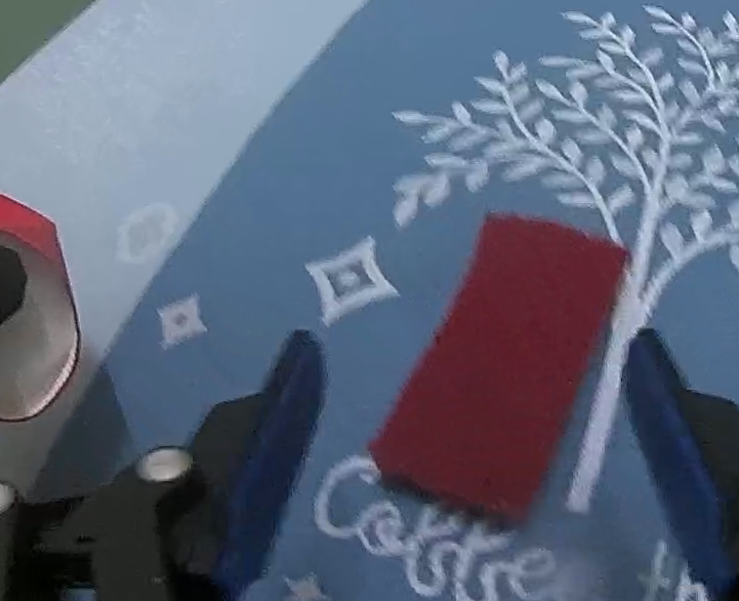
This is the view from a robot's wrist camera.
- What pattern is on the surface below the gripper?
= The surface has a white tree, star-like diamond shapes and some lettering printed on it.
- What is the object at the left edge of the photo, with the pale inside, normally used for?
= It looks like a cup, which is normally used for holding drinks.
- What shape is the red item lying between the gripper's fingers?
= It is roughly rectangular.
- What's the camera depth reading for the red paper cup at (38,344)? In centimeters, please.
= 14.8
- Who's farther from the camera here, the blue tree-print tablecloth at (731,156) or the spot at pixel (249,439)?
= blue tree-print tablecloth at (731,156)
